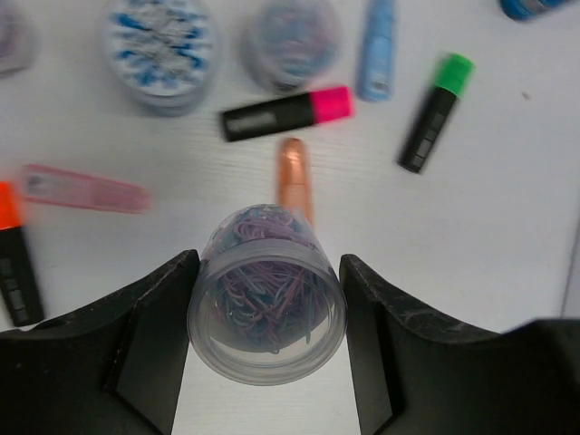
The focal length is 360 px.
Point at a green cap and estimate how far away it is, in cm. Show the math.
Pixel: (451, 77)
Edges: (446, 89), (462, 56)
Size in pixels = sqrt((462 - 446)^2 + (89 - 56)^2) = 37 px
Actual size: about 3.3 cm
Distance = focal length * actual size / size in pixels = 360 * 3.3 / 37 = 32.1 cm
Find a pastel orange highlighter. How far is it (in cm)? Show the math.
Pixel: (294, 188)
Edges: (278, 182), (310, 180)
Size in pixels = sqrt((310 - 278)^2 + (182 - 180)^2) = 32 px
Actual size: about 2.6 cm
Distance = focal length * actual size / size in pixels = 360 * 2.6 / 32 = 29.2 cm
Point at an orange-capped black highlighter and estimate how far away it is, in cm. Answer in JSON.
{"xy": [19, 287], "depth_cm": 25.0}
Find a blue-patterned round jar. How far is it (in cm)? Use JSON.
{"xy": [161, 50], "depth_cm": 19.7}
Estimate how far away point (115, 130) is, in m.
0.261
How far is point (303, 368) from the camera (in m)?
0.133
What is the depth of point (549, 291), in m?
0.385
